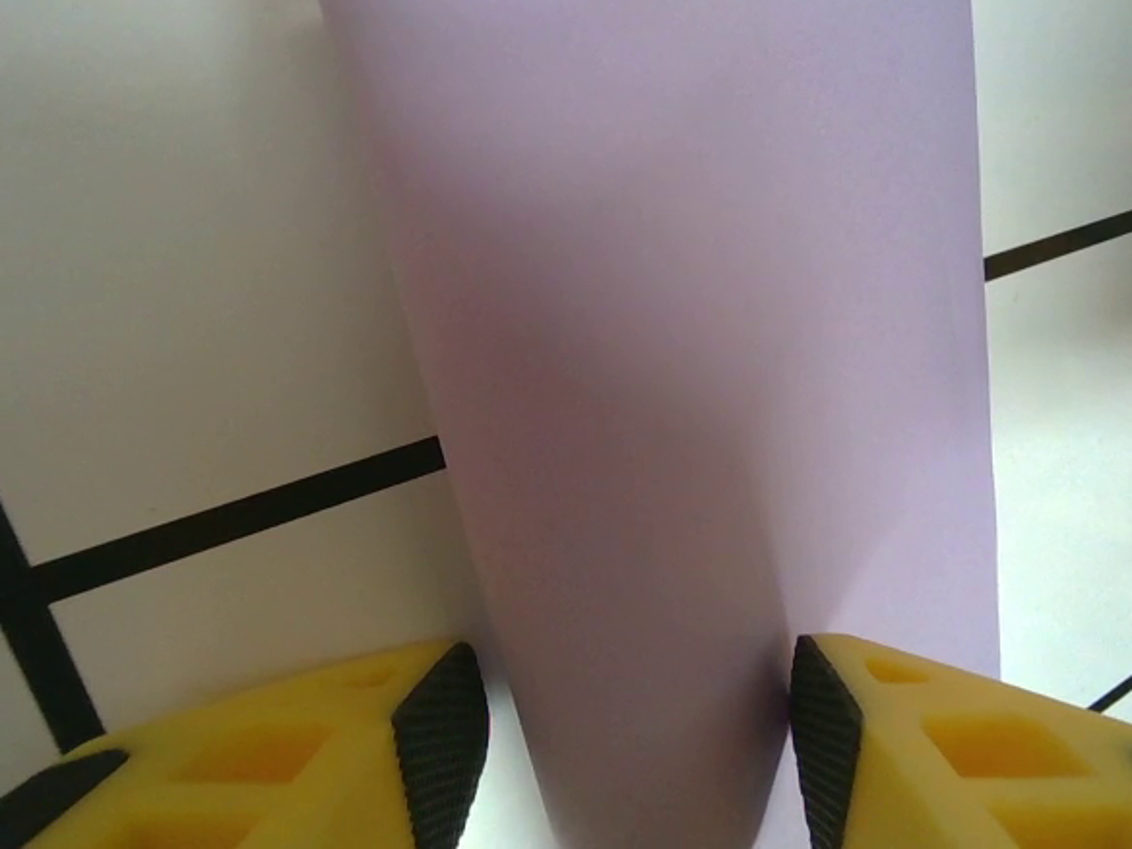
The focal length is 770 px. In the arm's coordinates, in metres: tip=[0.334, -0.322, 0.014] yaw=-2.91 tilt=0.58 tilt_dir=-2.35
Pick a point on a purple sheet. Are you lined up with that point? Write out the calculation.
Purple sheet: pixel (679, 169)
Going straight down, the gripper lands at: (628, 667)
Offset right in the picture ≈ 0.007 m
Offset up in the picture ≈ 0.059 m
Picture right, in the arm's axes = (cos(yaw), sin(yaw)) = (cos(-2.91), sin(-2.91)) = (-0.973, -0.230)
Picture up, in the arm's axes = (-sin(yaw), cos(yaw)) = (0.230, -0.973)
Move = offset right × picture right + offset up × picture up = 0.007 × (-0.973, -0.230) + 0.059 × (0.230, -0.973) = (0.007, -0.059) m
New position = tip + move = (0.334, -0.322) + (0.007, -0.059) = (0.341, -0.381) m
Distance to move = √(0.007² + (-0.059)²) = 0.059 m
Lined up (within 0.02 m)? 0.059 ≥ 0.02, so no
